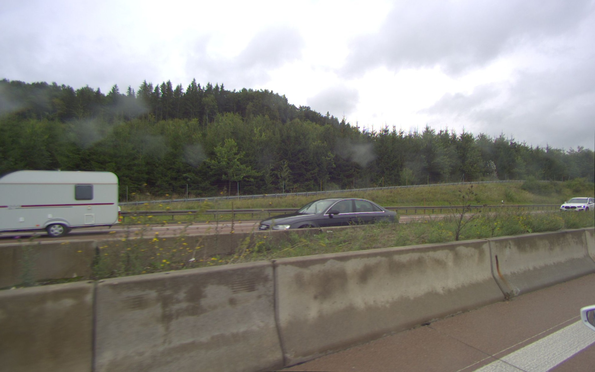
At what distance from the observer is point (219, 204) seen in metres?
25.7

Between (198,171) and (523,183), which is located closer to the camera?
(198,171)

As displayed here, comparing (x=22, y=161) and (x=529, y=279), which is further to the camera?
(x=22, y=161)

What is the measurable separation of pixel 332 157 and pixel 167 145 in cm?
2255

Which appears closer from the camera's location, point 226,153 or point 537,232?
point 537,232

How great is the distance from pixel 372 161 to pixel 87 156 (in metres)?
38.0

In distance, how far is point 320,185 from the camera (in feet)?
139

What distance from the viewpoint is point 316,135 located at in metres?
52.6

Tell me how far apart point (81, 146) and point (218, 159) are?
44.3 feet

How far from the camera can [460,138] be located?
6824 centimetres

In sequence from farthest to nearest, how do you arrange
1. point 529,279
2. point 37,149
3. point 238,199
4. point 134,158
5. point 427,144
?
point 427,144 > point 37,149 > point 134,158 > point 238,199 > point 529,279

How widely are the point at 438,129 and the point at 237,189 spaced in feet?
153

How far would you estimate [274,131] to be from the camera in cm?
4650

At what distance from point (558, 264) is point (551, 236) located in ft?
1.60

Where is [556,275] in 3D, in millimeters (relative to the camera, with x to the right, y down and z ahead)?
(4386, 1429, 5215)

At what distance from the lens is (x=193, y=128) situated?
39759mm

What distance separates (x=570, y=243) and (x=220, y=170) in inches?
1364

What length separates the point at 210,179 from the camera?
35236mm

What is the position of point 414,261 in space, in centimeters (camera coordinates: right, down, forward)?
(140, 86, 372)

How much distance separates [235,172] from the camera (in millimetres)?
36120

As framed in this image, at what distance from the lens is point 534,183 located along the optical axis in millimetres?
58282

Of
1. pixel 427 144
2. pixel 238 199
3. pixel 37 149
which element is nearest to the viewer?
pixel 238 199

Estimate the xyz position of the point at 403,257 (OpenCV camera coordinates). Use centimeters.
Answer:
(122, 79, 361)
